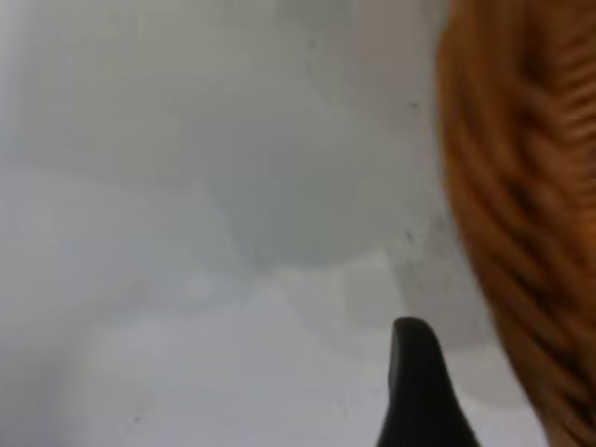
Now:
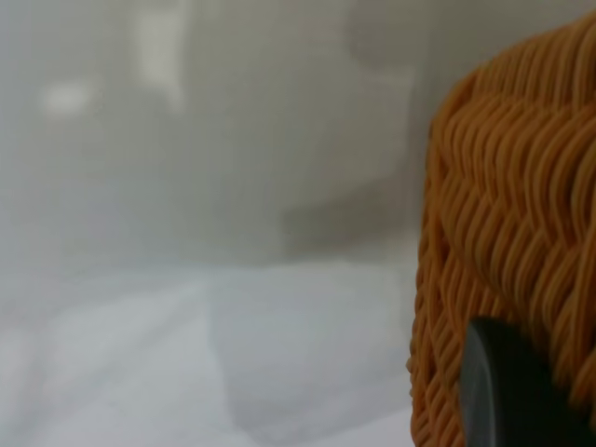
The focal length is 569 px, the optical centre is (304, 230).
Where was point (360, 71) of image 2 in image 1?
out of view
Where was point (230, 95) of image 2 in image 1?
out of view
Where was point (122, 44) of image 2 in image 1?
out of view
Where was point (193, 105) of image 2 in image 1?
out of view
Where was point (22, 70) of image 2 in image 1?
out of view
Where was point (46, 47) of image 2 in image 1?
out of view
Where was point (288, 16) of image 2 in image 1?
out of view
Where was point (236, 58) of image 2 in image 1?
out of view
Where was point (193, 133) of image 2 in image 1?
out of view
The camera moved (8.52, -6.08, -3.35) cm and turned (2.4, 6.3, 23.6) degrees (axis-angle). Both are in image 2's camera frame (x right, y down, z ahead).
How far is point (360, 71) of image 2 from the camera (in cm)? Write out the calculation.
Same point in image 1: out of view, so can't triangulate
Depth ≈ 23.3 cm
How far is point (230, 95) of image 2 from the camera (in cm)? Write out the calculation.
Same point in image 1: out of view, so can't triangulate
Depth ≈ 21.3 cm
